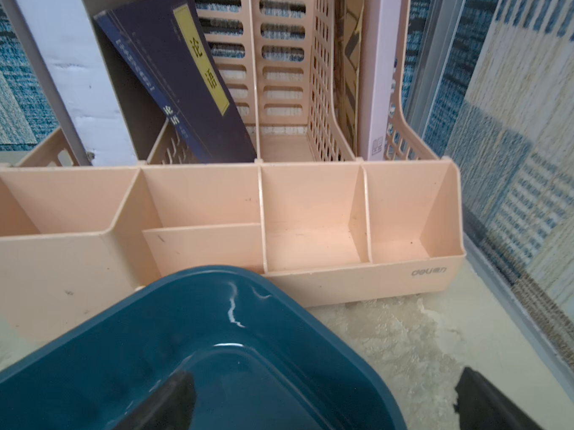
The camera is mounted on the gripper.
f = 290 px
* **the blue box @ [206, 279] horizontal side vs hand:** Left
* **tool tip to the blue box @ [206, 279] along axis:** 0.09 m
